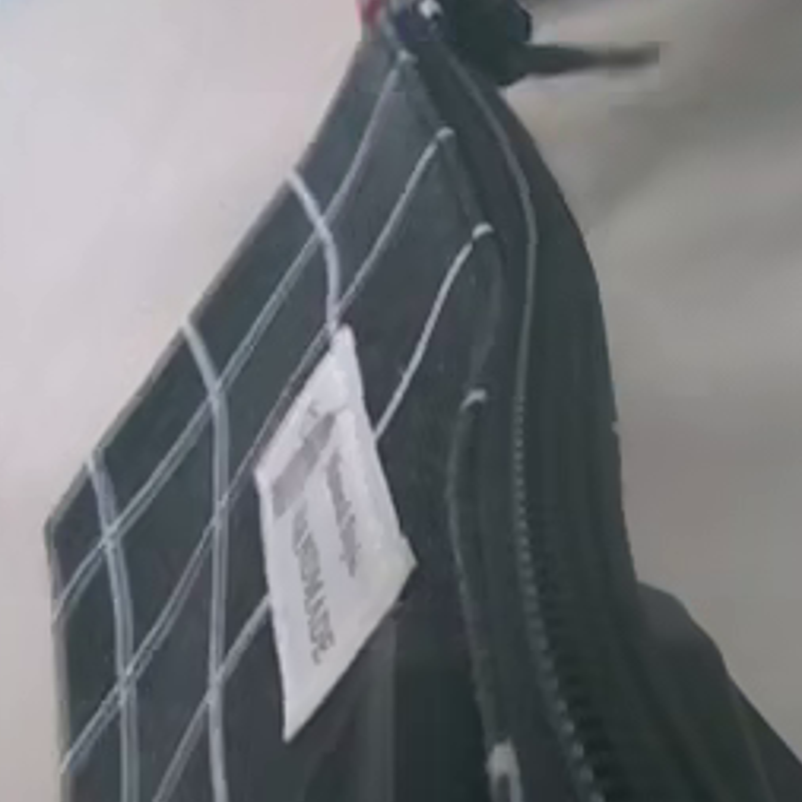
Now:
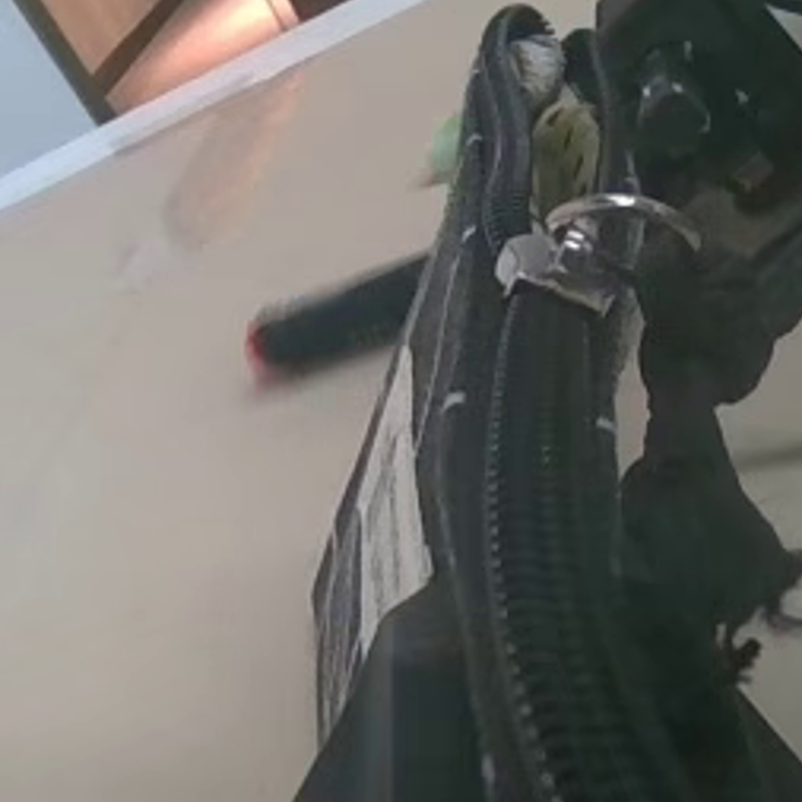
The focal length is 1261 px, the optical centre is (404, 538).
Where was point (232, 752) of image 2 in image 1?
hidden
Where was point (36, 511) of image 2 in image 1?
[126, 227]
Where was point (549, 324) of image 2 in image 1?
on the gripper
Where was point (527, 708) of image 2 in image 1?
on the gripper
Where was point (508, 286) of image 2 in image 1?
on the gripper
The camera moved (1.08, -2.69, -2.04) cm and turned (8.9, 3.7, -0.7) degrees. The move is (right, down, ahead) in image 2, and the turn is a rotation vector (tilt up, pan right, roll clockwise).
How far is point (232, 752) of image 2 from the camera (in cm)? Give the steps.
Match in image 1: hidden, so can't triangulate
Estimated depth ≈ 25.6 cm
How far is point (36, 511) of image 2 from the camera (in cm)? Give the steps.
Match in image 1: (126, 227)
Lens distortion: small
With the camera's turn undone = (126, 227) rotated by (-8.9, -3.7, 0.7) degrees = (50, 422)
Shift in y = 422 - 511 = -89 px
Pixels from centre = 422 - 538 = -116 px
Depth = (focal length · move down - pixels from centre · move ahead) / shift = (1261 · (-2.69) - (-116) · (-2.04)) / (-89) = (-3392.09 - 236.64) / (-89) = -3628.73 / (-89) = 40.8 cm
